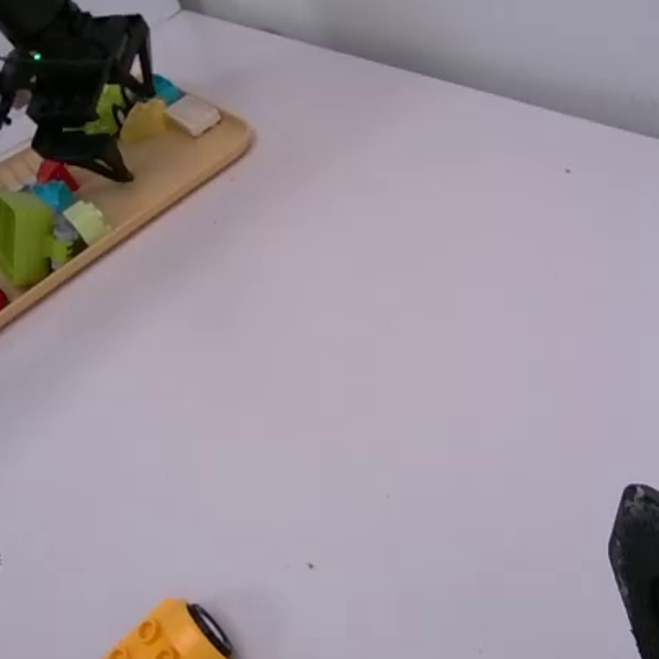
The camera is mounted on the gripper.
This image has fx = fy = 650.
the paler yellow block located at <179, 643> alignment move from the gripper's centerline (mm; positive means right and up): [-49, -173]
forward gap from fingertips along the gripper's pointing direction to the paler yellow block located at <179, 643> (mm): 103
